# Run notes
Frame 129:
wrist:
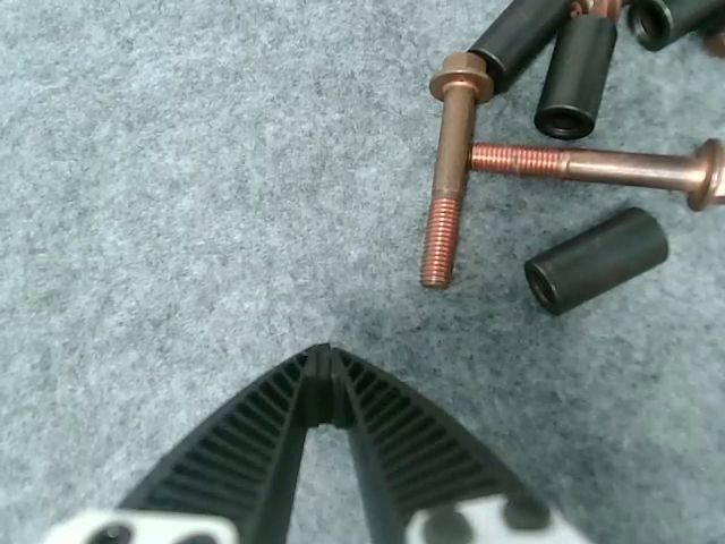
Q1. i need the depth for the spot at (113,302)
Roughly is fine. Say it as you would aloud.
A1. Eighteen centimetres.

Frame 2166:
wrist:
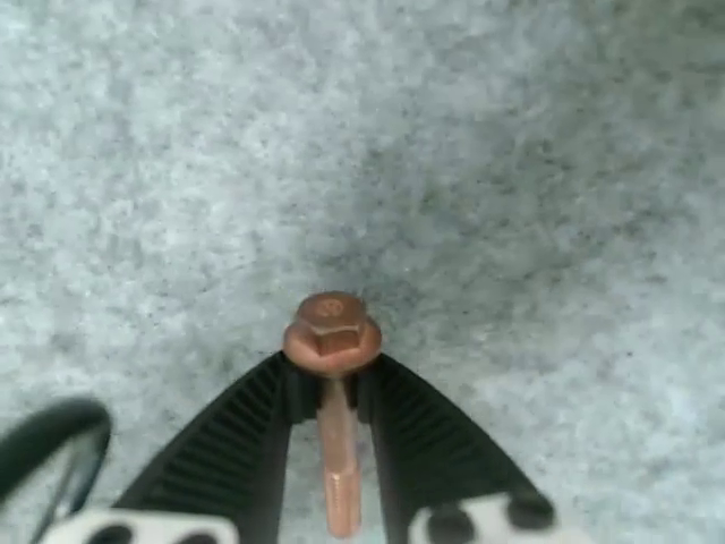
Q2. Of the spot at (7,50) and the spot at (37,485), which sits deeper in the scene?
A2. The spot at (37,485).

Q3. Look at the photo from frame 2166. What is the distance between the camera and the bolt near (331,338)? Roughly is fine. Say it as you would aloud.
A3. Eleven centimetres.

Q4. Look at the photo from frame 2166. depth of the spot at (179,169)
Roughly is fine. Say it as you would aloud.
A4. Twelve centimetres.

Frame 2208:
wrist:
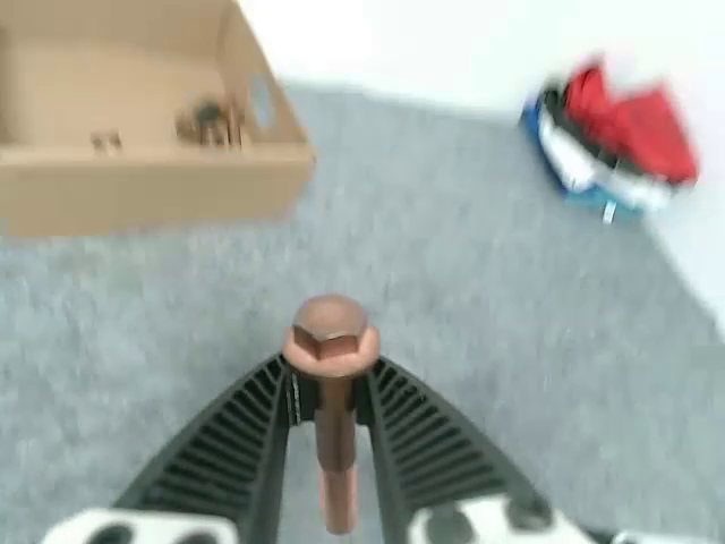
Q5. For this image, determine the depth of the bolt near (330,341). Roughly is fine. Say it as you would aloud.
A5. Eleven centimetres.

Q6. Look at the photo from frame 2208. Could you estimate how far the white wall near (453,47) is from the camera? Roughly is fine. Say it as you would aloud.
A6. Fifty-seven centimetres.

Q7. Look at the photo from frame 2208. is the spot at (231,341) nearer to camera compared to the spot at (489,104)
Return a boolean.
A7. True

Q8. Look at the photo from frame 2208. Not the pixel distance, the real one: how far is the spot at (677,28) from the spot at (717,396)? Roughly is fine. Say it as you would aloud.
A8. Forty-five centimetres.

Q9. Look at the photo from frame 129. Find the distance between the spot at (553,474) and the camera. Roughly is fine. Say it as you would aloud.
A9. Fourteen centimetres.

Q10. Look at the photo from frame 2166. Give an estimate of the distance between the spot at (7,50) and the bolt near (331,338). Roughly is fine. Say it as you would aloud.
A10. Nine centimetres.

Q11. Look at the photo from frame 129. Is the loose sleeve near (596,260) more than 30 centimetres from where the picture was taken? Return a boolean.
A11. False

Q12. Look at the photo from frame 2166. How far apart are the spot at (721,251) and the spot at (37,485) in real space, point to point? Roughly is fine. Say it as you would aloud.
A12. Twenty-one centimetres.

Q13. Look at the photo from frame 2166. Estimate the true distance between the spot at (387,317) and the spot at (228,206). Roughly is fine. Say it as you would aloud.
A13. Five centimetres.

